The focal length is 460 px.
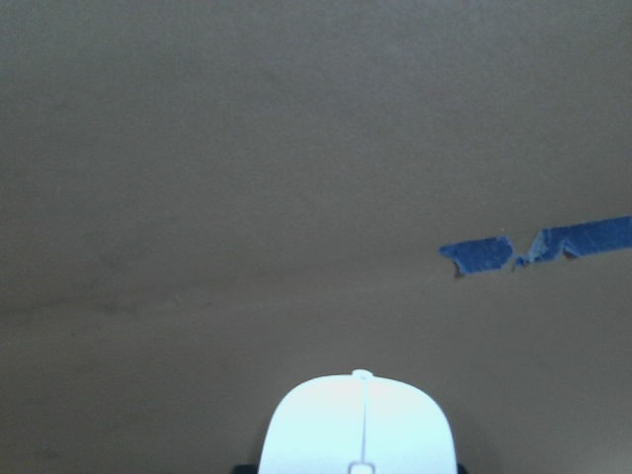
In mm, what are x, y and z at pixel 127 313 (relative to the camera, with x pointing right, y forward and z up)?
(-59, 145, -23)

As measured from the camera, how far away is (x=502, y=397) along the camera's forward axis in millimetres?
146

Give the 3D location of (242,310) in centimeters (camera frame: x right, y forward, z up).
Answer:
(-2.3, 14.4, -2.2)

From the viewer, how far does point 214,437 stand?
14.8 cm

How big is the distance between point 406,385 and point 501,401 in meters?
0.036

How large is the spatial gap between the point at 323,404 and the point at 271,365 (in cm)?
2.3

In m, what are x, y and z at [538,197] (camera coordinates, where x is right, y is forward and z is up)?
(0.068, 0.140, 0.013)

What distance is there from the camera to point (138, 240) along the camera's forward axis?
14.2cm

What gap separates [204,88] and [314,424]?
0.103 m

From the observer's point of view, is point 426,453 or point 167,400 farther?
point 167,400

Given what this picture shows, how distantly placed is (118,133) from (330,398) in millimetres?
101

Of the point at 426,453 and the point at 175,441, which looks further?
the point at 175,441

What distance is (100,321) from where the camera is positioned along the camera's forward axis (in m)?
0.145

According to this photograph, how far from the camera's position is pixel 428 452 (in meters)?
0.125

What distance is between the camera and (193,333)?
5.71 inches

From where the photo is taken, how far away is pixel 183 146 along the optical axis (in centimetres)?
13.9

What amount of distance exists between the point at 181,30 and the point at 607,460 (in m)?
0.190

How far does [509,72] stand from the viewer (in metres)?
0.136

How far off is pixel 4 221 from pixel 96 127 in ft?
0.136

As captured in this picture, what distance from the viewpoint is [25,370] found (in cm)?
14.7
